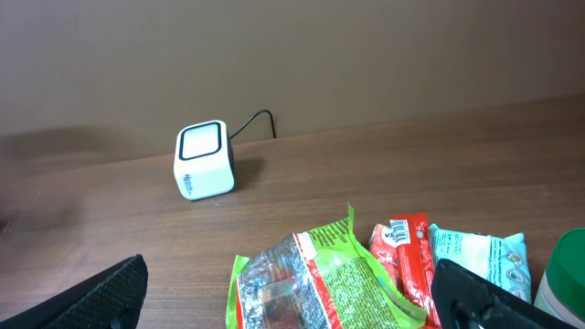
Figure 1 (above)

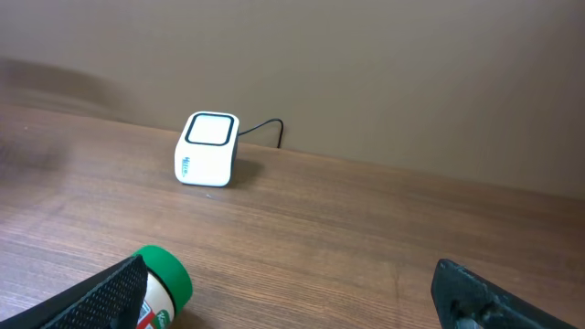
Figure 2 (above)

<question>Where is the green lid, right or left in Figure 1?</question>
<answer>right</answer>
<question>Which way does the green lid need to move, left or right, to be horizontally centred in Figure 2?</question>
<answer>right</answer>
